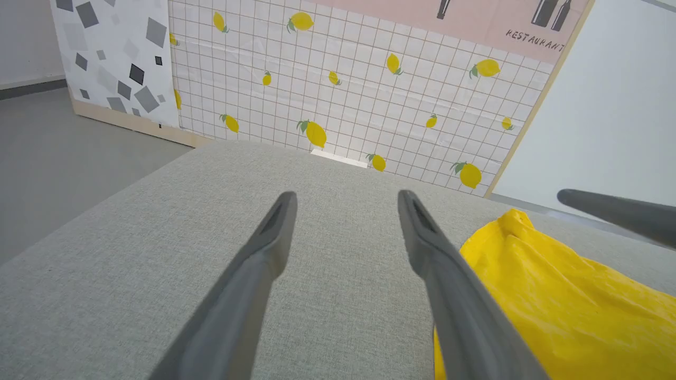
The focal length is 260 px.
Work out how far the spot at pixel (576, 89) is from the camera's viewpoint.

0.881 metres.

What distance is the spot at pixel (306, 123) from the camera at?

0.946 metres.

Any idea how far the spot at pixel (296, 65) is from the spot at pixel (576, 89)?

0.995 metres.

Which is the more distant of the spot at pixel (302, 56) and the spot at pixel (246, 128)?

The spot at pixel (246, 128).

